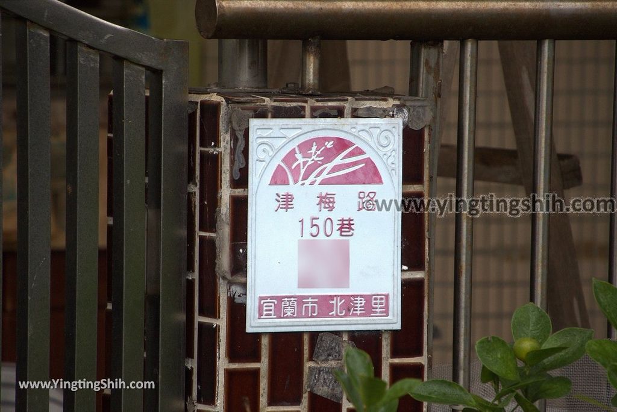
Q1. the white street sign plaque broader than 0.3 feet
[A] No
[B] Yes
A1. B

